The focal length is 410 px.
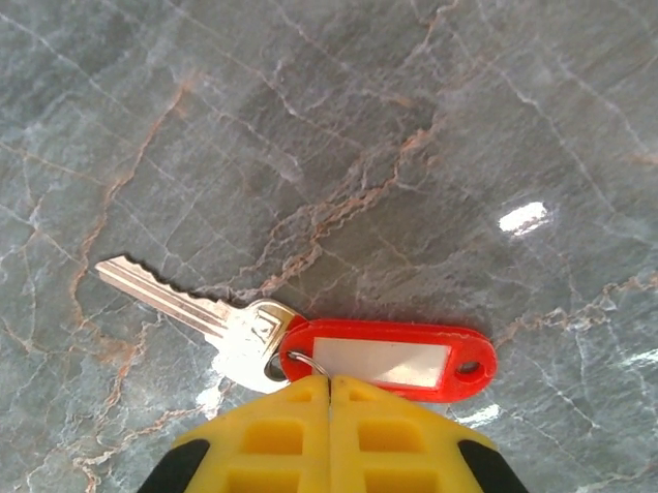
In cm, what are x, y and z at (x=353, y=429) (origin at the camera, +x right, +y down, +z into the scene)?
(0.4, 3.0, 6.7)

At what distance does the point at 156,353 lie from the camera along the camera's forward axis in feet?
0.328

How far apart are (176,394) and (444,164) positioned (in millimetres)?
86

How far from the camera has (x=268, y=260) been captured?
87 mm

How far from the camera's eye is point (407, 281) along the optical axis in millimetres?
86

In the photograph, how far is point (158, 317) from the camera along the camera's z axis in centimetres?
9.6

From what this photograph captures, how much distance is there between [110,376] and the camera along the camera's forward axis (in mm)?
104

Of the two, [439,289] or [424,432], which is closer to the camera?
[424,432]

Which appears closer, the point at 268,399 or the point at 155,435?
the point at 268,399

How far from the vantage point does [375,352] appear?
9.1 cm

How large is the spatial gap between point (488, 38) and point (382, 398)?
67 mm

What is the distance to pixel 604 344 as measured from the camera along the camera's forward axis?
89mm

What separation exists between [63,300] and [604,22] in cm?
12.3

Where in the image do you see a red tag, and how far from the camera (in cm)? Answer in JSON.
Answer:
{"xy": [390, 360], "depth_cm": 9.1}

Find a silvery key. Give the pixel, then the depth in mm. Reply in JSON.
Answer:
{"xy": [195, 309], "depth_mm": 94}

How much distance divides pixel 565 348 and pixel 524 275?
0.86 inches

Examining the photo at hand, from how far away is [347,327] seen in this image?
0.089 metres

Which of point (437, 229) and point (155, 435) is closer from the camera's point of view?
point (437, 229)

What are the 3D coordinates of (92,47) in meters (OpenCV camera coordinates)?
(-0.043, -0.037, 0.073)
